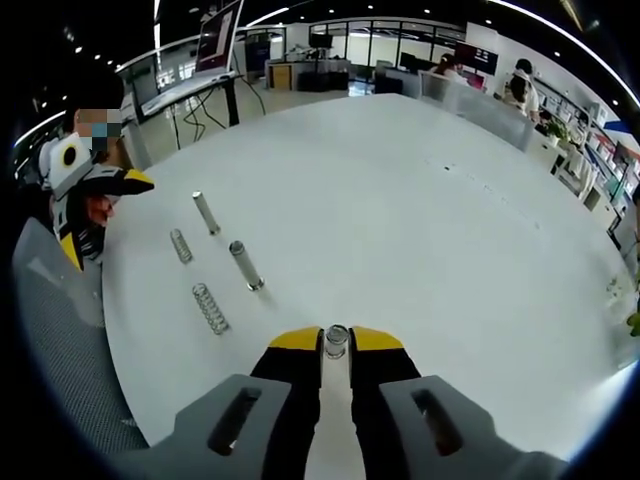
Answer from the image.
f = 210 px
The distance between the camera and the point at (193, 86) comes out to 13.8in.
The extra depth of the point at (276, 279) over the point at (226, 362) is 2.2in.
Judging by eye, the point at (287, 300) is 7.1in from the camera.
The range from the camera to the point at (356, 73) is 141.6in.
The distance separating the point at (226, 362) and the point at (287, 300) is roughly 3.1in.
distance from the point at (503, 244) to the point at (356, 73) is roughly 194.5in
